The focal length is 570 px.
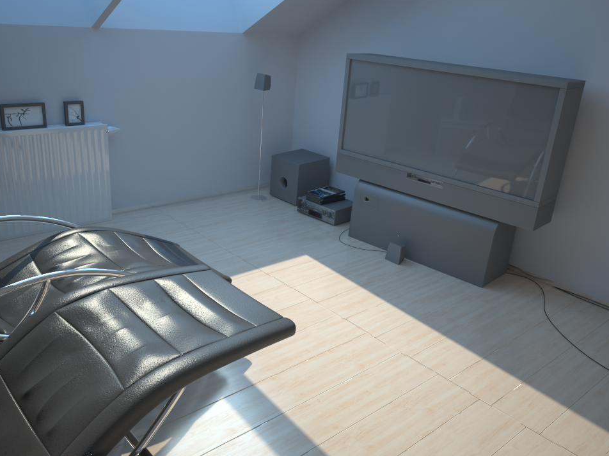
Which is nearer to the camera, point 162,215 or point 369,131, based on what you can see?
point 369,131

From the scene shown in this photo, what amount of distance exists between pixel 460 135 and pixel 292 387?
7.07 feet

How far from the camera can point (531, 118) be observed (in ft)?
11.7

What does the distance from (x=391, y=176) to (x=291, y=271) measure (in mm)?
1092

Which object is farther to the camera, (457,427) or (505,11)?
(505,11)

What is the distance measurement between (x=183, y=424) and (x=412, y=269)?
7.41 ft

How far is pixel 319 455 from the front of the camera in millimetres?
2371

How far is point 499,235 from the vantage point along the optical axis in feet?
13.0

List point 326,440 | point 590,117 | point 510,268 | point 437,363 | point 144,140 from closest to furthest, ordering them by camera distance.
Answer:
point 326,440, point 437,363, point 590,117, point 510,268, point 144,140

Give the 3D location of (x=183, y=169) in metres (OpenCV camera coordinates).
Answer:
(-1.10, -0.53, 5.15)

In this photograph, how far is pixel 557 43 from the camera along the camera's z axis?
3.77m

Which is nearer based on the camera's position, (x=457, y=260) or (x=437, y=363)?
(x=437, y=363)

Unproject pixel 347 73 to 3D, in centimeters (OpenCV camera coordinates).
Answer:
(33, -121, 445)

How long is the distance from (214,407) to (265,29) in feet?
12.1

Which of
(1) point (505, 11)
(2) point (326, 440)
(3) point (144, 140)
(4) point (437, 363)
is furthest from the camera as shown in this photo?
(3) point (144, 140)

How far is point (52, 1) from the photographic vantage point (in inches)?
160

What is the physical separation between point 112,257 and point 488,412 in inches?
78.0

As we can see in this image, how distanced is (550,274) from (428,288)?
94 cm

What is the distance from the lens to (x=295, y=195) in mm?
5330

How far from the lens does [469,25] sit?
13.8 ft

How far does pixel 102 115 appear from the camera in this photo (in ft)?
14.7

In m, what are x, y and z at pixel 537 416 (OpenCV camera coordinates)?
(1.12, 0.90, 2.72)

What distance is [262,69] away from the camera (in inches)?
212
